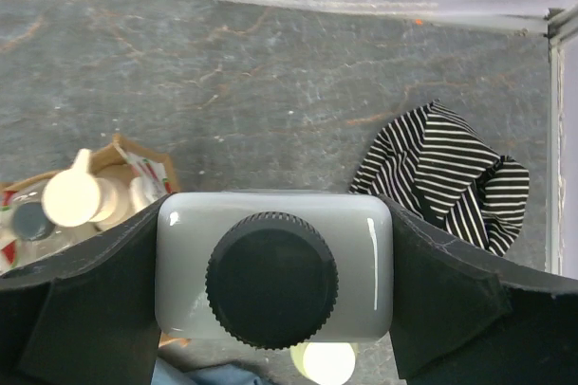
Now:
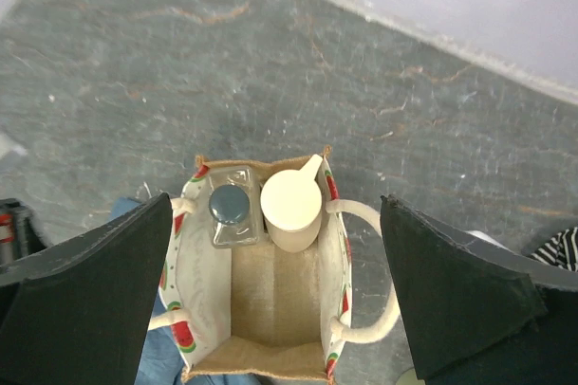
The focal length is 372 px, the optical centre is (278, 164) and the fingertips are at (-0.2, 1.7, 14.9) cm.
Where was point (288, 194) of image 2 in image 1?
[65, 196]
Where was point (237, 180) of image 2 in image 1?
[33, 197]
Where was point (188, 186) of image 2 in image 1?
[1, 216]
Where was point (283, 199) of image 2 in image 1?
[62, 202]
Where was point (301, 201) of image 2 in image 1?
[78, 198]
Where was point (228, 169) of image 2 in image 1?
[30, 187]
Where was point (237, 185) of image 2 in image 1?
[33, 202]
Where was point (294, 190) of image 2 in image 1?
[69, 190]
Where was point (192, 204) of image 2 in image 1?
[11, 231]
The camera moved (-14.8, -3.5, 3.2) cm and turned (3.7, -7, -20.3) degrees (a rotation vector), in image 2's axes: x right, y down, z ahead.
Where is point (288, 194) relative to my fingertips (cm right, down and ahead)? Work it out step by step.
Match in image 1: (65, 196)
Lens distortion: small
Corrected for the turn = (65, 196) rotated by (-3.7, 7, 20.3) degrees = (119, 153)
Shift in x = 119 − 288 = -169 px
Pixels from centre = 119 − 278 = -159 px
Depth = (focal length × move right − pixels from centre × move ahead) ÷ shift = (372 × (-14.8) − (-159) × 3.2) ÷ (-169) = (-5505.6 − (-508.8)) ÷ (-169) = -4996.8 ÷ (-169) = 29.6 cm
Right of the camera = (x − centre x) × depth ÷ focal length = (288 − 278) × 29.6 ÷ 372 = 0.8 cm
Down from the camera = (y − centre y) × depth ÷ focal length = (194 − 164) × 29.6 ÷ 372 = 2.4 cm
From the fingertips = (right, down, depth) − fingertips = (0.8, 2.4, 29.6) − (-0.2, 1.7, 14.9) = (1.0, 0.7, 14.7) cm
If I closed now, would that point be between the fingertips? no
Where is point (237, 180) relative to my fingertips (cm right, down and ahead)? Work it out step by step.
Match in image 1: (33, 197)
Lens distortion: small
Corrected for the turn = (33, 197) rotated by (-3.7, 7, 20.3) degrees = (92, 144)
Shift in x = 92 − 237 = -145 px
Pixels from centre = 92 − 278 = -186 px
Depth = (focal length × move right − pixels from centre × move ahead) ÷ shift = (372 × (-14.8) − (-186) × 3.2) ÷ (-145) = (-5505.6 − (-595.2)) ÷ (-145) = -4910.4 ÷ (-145) = 33.9 cm
Right of the camera = (x − centre x) × depth ÷ focal length = (237 − 278) × 33.9 ÷ 372 = -3.7 cm
Down from the camera = (y − centre y) × depth ÷ focal length = (180 − 164) × 33.9 ÷ 372 = 1.5 cm
From the fingertips = (right, down, depth) − fingertips = (-3.7, 1.5, 33.9) − (-0.2, 1.7, 14.9) = (-3.5, -0.2, 19.0) cm
If I closed now, would that point be between the fingertips? no
